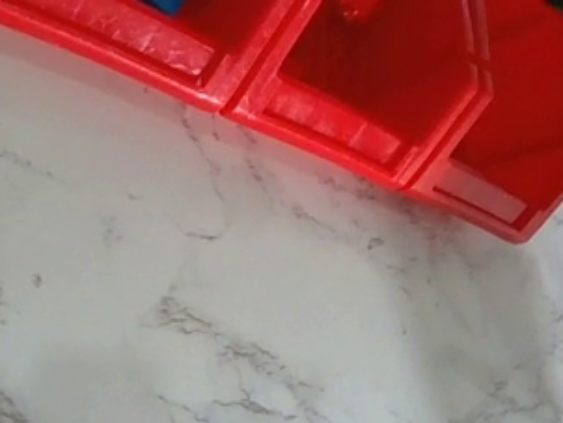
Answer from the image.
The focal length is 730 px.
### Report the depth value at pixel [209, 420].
0.306 m

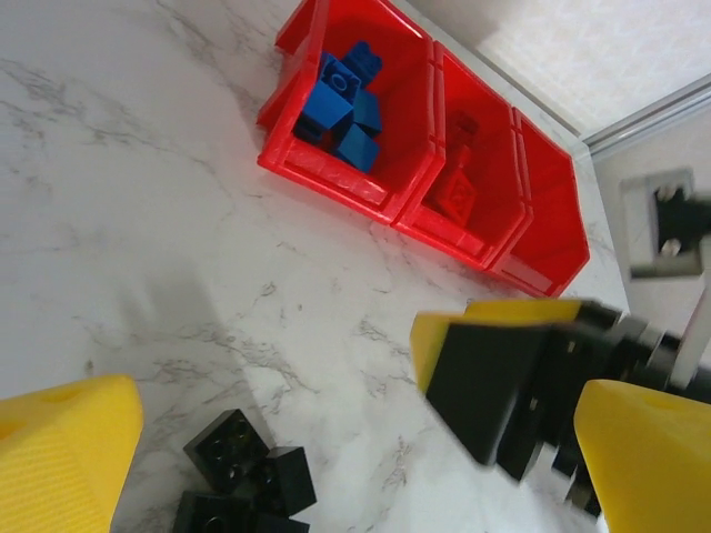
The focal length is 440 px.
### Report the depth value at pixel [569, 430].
0.149 m

